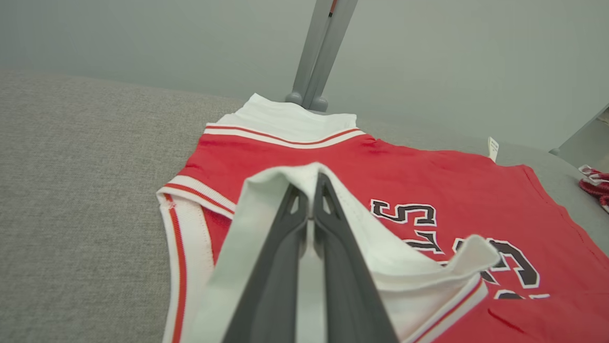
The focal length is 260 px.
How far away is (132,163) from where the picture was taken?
0.181m

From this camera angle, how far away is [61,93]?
0.219 metres

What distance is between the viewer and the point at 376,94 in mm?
644

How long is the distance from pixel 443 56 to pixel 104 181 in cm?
69.6

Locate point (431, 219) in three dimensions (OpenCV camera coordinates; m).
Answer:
(0.110, 0.041, 0.220)

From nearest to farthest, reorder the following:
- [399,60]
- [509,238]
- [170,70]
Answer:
[509,238] < [170,70] < [399,60]

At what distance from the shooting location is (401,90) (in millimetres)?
646

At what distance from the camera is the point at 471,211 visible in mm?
245

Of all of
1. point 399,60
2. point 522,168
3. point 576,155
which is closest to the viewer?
point 522,168

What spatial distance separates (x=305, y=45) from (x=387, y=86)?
237 millimetres

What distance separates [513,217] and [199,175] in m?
0.308

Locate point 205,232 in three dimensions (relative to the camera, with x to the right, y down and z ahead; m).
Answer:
(-0.060, 0.037, 0.156)

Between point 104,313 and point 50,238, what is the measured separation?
2.18 inches

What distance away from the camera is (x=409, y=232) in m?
0.200

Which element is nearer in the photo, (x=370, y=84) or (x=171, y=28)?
(x=171, y=28)

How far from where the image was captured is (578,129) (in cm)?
87.2

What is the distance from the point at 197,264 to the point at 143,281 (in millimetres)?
27

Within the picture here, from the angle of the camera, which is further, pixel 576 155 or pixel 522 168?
pixel 576 155

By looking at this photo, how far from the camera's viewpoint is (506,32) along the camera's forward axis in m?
0.578

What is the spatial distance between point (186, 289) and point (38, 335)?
64 mm

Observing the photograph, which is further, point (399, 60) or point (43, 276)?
point (399, 60)

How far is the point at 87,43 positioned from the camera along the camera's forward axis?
45.6 centimetres

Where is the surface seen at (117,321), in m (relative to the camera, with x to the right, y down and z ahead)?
(-0.088, 0.071, 0.117)
